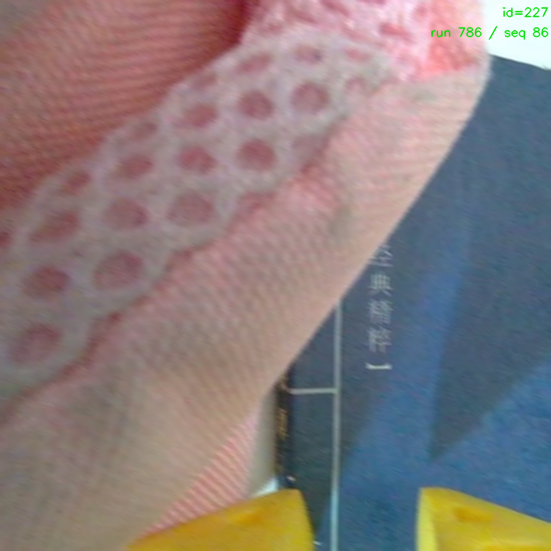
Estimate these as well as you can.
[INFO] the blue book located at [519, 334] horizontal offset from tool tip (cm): 3.3 to the right
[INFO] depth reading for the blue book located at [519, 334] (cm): 10.7
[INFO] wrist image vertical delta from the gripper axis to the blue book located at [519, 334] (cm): 2.3 up
